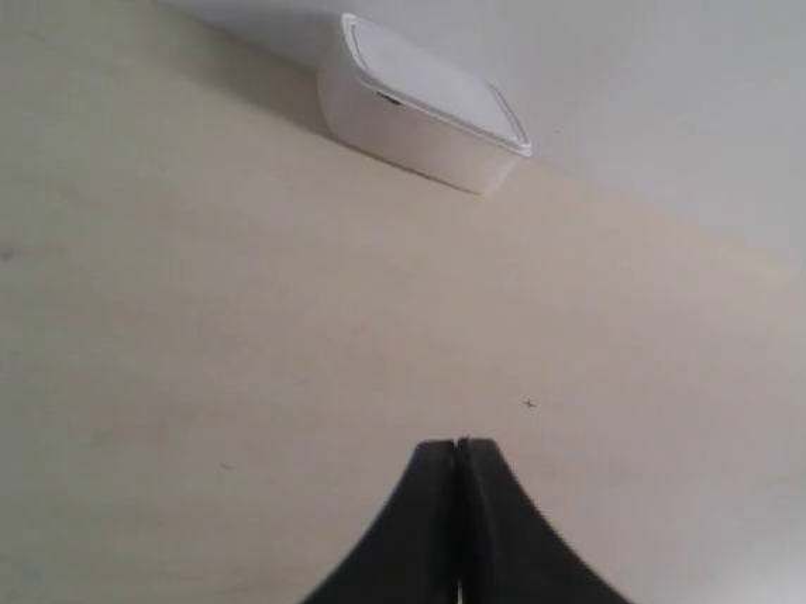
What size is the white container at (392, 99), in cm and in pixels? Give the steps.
Actual size ≈ 18.9 cm
Edge pixels: (322, 64), (517, 161)
Size in pixels = √((517 − 322)² + (161 − 64)²) = 218 px
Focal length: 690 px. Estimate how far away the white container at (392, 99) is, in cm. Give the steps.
Depth = focal length × actual size ÷ size in pixels = 690 × 18.9 ÷ 218 = 59.8 cm
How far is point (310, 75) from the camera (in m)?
0.64
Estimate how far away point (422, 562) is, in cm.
7.8
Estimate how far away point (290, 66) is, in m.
0.63
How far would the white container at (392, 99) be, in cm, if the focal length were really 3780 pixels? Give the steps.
Depth = focal length × actual size ÷ size in pixels = 3780 × 18.9 ÷ 218 = 327.7 cm
